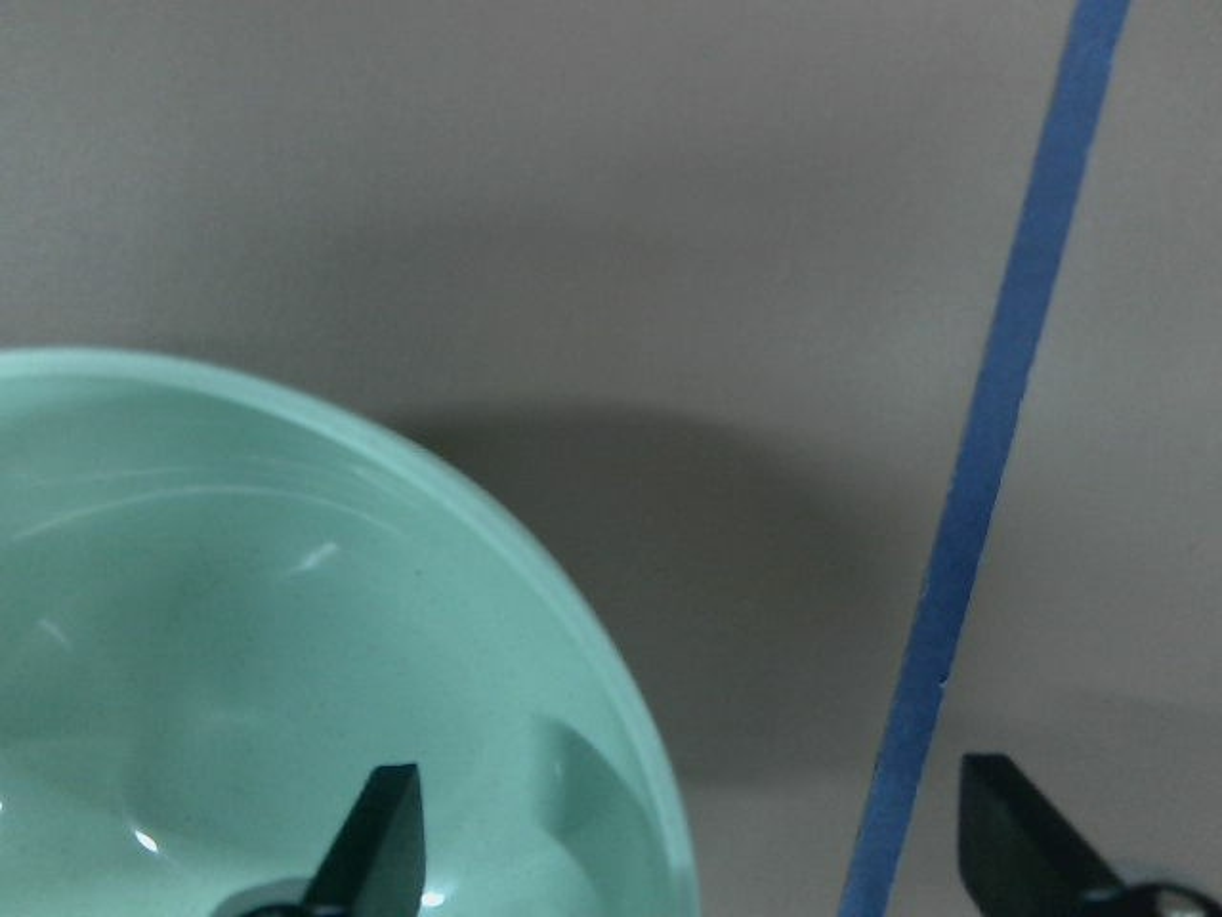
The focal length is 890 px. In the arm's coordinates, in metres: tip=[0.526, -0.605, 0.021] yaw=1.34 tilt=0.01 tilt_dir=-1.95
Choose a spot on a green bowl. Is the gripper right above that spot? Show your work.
Green bowl: pixel (264, 602)
Going straight down, the gripper lands at: (679, 732)
Error right in the image ≈ -0.080 m
Error up in the image ≈ 0.030 m
Image right, in the arm's axes = (cos(yaw), sin(yaw)) = (cos(1.34), sin(1.34)) = (0.229, 0.973)
Image up, in the arm's axes = (-sin(yaw), cos(yaw)) = (-0.973, 0.229)
Move = error right × image right + error up × image up = -0.080 × (0.229, 0.973) + 0.030 × (-0.973, 0.229) = (-0.048, -0.071) m
Goal = tip + move = (0.526, -0.605) + (-0.048, -0.071) = (0.478, -0.676) m
Distance to move = √((-0.048)² + (-0.071)²) = 0.086 m
Lined up (within 0.02 m)? 0.086 ≥ 0.02, so no
